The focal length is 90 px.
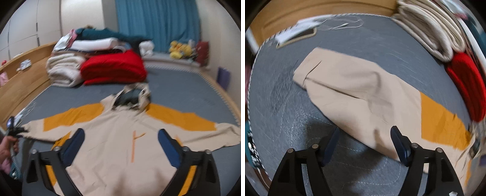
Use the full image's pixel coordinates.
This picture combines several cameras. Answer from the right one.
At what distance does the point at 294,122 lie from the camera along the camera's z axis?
13.5 cm

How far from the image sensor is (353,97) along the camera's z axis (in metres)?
0.175

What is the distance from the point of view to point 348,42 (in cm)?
26.2

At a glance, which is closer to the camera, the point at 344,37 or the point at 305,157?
the point at 305,157

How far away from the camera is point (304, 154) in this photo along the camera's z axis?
0.061 metres

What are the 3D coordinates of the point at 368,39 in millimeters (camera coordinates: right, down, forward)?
(12, -239, 299)

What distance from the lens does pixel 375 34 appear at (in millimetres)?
338

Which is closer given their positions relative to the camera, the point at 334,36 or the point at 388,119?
the point at 388,119

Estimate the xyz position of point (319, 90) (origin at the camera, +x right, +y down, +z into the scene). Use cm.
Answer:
(-8.8, -2.2, 16.4)

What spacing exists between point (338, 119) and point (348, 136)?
3.5 centimetres

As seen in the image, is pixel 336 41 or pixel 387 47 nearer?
pixel 336 41

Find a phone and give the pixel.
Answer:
(295, 37)

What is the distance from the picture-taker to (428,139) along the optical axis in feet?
0.594

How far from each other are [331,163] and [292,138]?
8.4 centimetres

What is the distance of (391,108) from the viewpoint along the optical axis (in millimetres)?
173

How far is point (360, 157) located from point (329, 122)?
0.084 meters

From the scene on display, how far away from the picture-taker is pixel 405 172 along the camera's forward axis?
0.482ft

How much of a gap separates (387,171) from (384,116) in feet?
0.367
